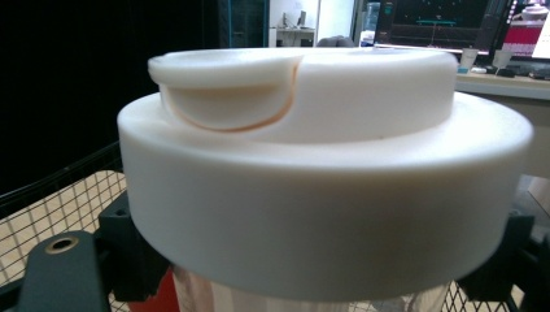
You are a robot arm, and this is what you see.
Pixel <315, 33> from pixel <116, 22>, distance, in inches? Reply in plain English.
Going straight from pixel <315, 33> to pixel <116, 22> covers 130 inches.

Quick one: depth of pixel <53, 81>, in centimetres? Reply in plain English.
From where the picture was taken, pixel <53, 81> is about 106 centimetres away.

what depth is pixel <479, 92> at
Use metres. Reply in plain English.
Pixel <479, 92> lies at roughly 1.22 metres from the camera.

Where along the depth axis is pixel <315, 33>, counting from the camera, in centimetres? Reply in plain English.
From where the picture was taken, pixel <315, 33> is about 402 centimetres away.

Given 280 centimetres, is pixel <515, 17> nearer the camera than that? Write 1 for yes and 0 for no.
1

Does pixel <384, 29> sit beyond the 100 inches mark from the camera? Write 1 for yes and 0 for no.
0

